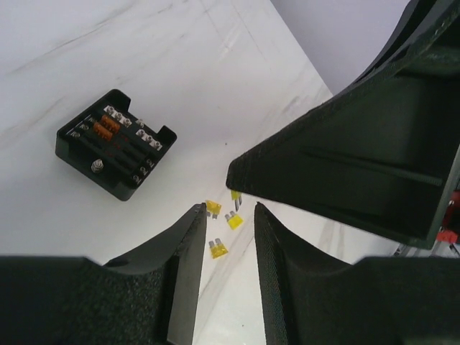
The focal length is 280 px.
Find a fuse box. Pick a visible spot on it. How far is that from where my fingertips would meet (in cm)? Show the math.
Where the fingertips would meet: at (218, 207), depth ≈ 15.0 cm
Fuse box: at (115, 144), depth ≈ 27.5 cm
Forward = object depth - fingertip depth = 27.5 - 15.0 = 12.5 cm
Right of the fingertips ≈ -10.6 cm
Down from the fingertips ≈ -4.7 cm
Straight-line distance = √(forward² + right² + down²) = √(12.5² + (-10.6)² + (-4.7)²) = 17.0 cm
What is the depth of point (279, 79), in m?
0.55
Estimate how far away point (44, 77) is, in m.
0.29
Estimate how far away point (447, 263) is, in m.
0.03
